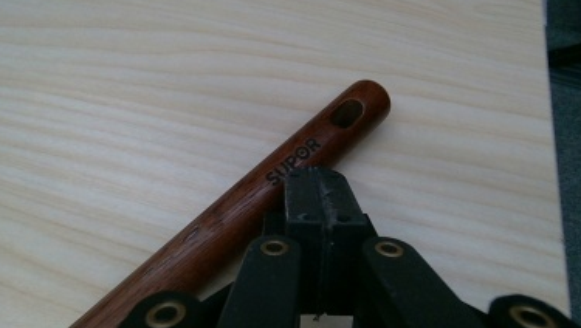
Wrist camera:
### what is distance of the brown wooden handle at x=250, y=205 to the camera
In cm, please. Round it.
~9 centimetres

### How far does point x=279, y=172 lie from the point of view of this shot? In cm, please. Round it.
~9 centimetres

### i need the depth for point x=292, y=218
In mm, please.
~75 millimetres

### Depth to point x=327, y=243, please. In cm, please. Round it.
~7 centimetres

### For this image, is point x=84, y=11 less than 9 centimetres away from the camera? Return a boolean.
false

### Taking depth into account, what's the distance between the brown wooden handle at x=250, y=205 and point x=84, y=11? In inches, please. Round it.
~5 inches

